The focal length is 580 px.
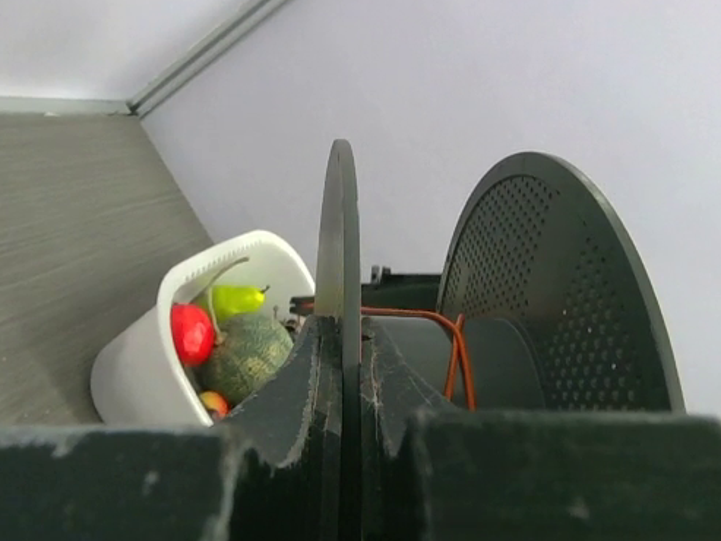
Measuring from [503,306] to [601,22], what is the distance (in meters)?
0.728

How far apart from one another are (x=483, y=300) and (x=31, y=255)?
1.908 ft

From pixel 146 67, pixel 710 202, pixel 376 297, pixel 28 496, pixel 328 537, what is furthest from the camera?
pixel 146 67

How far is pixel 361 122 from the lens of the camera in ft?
2.884

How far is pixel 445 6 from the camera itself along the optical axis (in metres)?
0.807

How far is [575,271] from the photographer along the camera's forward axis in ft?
0.488

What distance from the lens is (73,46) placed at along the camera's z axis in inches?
27.58

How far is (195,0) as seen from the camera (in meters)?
0.769

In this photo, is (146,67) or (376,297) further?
(146,67)

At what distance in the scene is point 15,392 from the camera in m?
0.535

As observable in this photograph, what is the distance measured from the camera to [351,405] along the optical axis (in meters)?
0.092

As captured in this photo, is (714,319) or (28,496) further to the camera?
(714,319)

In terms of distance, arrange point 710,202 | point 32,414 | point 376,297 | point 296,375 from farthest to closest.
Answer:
point 710,202 > point 32,414 > point 376,297 > point 296,375

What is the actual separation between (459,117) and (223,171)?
400 millimetres

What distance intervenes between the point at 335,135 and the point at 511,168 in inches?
29.02

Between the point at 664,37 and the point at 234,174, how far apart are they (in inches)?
26.21

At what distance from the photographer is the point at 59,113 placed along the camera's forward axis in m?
0.779

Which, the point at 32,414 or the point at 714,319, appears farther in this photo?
the point at 714,319

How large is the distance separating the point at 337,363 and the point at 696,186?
83.3 centimetres

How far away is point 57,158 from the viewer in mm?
726

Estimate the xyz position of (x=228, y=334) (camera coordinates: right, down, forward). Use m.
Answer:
(-0.163, 0.078, 0.714)

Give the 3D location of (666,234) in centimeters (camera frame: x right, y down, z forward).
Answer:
(43.4, -5.1, 80.8)

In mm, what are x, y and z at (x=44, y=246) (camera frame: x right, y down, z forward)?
(-356, -27, 642)
